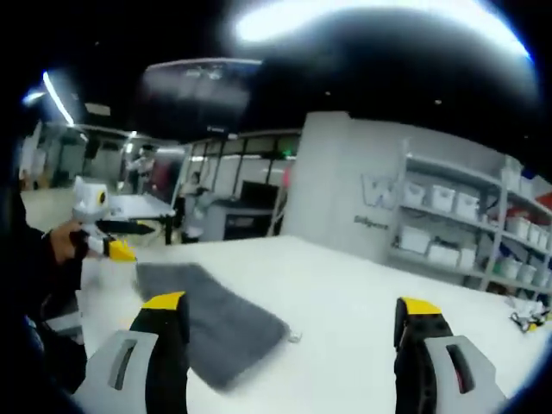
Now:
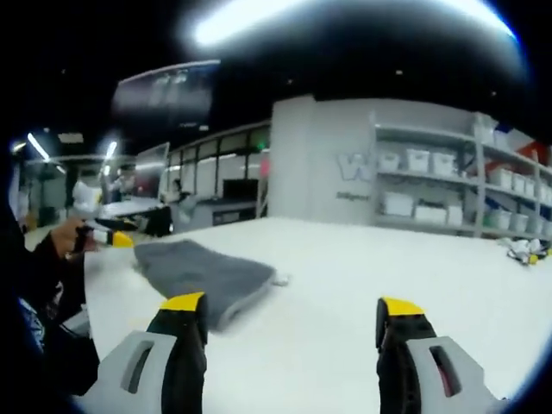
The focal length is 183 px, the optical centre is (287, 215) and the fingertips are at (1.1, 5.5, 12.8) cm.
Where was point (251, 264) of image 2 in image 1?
[262, 317]
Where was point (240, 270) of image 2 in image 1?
[250, 324]
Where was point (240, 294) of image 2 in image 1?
[250, 360]
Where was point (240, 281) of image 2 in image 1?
[249, 341]
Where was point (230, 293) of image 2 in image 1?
[240, 357]
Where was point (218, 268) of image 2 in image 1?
[226, 316]
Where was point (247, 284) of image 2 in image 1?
[257, 346]
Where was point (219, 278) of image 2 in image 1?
[226, 330]
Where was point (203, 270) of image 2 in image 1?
[211, 315]
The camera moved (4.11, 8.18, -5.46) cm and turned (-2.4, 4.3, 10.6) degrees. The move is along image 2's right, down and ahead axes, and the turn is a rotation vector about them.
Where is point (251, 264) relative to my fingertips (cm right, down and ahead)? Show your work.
Match in image 1: (262, 317)
Lens distortion: too large to triangulate
Depth ≈ 36.0 cm
Right of the camera ≈ -7.5 cm
Down from the camera ≈ 10.0 cm
Offset = (right, down, depth) − fingertips = (-7.5, 10.0, 36.0) − (1.1, 5.5, 12.8) = (-8.6, 4.5, 23.2) cm
If I closed now, would that point be between the fingertips? no
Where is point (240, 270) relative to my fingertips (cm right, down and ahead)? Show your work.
Match in image 1: (250, 324)
Lens distortion: too large to triangulate
Depth ≈ 33.2 cm
Right of the camera ≈ -9.2 cm
Down from the camera ≈ 10.5 cm
Offset = (right, down, depth) − fingertips = (-9.2, 10.5, 33.2) − (1.1, 5.5, 12.8) = (-10.3, 5.0, 20.4) cm
If I closed now, would that point be between the fingertips? no
